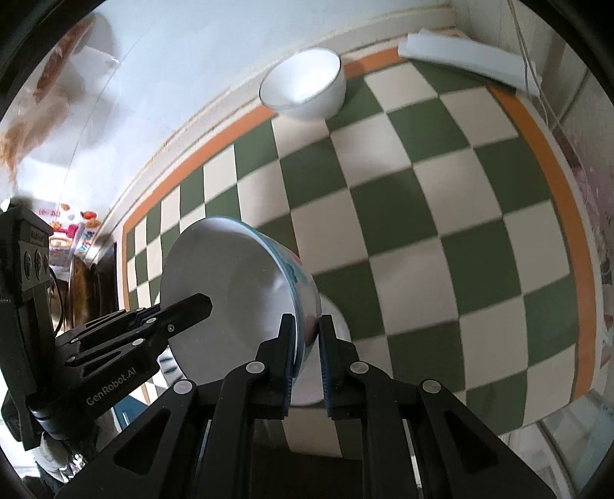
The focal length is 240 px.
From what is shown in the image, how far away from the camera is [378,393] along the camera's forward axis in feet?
0.201

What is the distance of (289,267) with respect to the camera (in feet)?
0.354

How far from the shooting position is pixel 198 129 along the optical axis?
1.162 feet

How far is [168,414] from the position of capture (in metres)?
0.051

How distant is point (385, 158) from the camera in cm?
22.4

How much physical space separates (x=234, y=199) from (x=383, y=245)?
21.2 centimetres

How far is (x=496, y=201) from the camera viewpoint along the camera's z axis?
0.170m

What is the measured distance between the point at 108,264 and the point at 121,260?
0.153 meters

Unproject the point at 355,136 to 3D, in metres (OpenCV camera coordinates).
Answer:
(0.055, -0.142, 0.241)

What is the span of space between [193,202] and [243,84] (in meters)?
0.213

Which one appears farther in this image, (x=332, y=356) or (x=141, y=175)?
(x=141, y=175)

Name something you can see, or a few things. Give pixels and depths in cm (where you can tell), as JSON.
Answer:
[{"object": "bowl", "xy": [226, 292], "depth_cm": 17.0}, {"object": "small white dish", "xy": [309, 382]}]

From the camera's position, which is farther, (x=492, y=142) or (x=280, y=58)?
(x=280, y=58)

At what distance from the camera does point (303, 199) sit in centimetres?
26.5

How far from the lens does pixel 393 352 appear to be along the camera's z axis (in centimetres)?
20.9

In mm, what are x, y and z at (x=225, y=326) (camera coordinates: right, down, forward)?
(-63, 50, 171)

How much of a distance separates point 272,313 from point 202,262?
2.41 inches

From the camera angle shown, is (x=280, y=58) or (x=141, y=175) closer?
(x=280, y=58)
